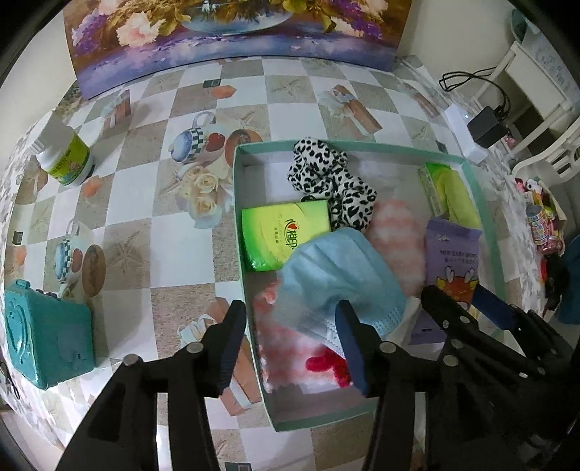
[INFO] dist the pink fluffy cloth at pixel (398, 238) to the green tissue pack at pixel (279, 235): 3.5 inches
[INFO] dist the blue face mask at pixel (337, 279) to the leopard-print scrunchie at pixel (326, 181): 3.4 inches
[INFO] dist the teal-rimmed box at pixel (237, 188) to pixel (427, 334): 7.6 inches
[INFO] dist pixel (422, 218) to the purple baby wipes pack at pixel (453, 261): 3.5 inches
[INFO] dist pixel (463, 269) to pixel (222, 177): 8.9 inches
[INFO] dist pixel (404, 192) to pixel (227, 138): 7.9 inches
